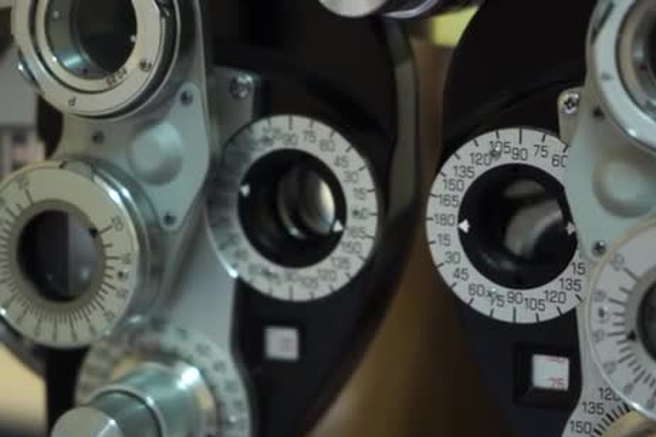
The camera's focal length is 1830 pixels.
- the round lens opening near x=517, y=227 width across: 34 millimeters
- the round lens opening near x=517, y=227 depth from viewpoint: 513 millimeters
